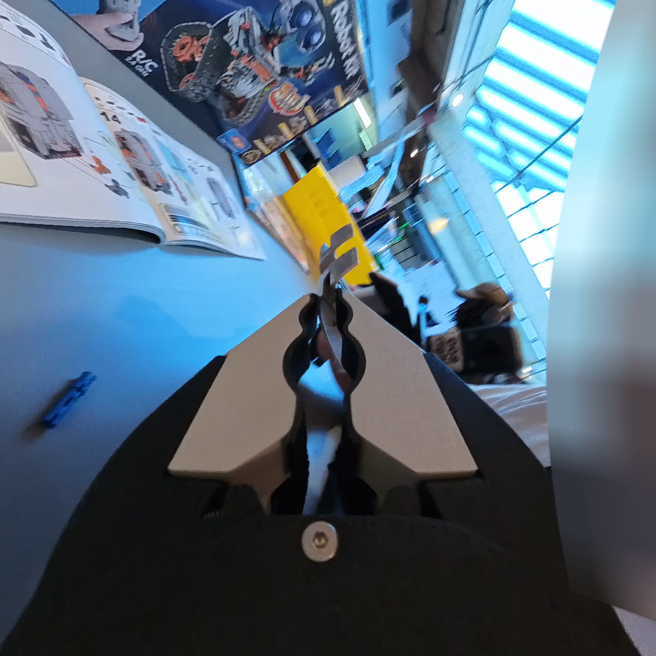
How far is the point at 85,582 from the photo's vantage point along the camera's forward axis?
0.164ft

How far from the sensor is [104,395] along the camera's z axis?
0.432 ft

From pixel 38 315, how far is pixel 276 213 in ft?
1.521

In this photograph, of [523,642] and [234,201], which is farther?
[234,201]

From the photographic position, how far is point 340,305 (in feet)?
0.415

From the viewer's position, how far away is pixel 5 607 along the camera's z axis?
83 mm

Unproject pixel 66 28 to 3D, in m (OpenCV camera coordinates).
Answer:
(-0.193, -0.222, 0.229)

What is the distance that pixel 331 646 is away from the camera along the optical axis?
1.61 inches

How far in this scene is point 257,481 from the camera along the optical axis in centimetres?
6.9

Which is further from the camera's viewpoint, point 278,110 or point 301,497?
point 278,110

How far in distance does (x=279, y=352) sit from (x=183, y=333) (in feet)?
0.397

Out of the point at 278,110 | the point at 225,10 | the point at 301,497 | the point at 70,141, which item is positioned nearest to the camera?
the point at 70,141

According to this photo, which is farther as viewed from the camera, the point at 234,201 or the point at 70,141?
the point at 234,201

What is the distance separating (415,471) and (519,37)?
7.163 metres

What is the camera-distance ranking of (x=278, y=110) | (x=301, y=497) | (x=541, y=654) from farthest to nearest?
(x=278, y=110) > (x=301, y=497) > (x=541, y=654)

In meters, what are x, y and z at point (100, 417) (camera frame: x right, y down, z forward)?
(-0.090, 0.036, 0.126)

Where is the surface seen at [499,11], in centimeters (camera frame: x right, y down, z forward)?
(236.3, -435.4, 422.3)

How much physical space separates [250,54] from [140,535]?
0.423 m

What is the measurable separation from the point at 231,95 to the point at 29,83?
26.5 centimetres

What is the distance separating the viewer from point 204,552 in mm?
50

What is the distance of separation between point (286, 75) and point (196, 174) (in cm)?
17.8

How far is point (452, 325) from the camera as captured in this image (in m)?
4.622

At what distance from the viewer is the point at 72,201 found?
0.146 m
